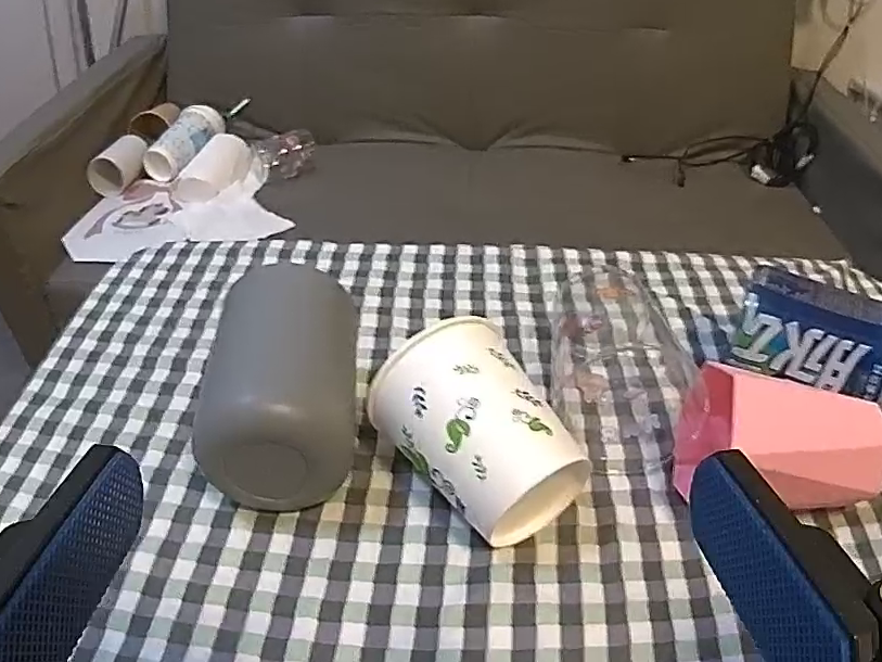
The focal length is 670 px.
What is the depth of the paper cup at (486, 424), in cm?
27.3
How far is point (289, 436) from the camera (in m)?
0.253
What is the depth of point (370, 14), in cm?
108.9
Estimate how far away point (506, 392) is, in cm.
26.3
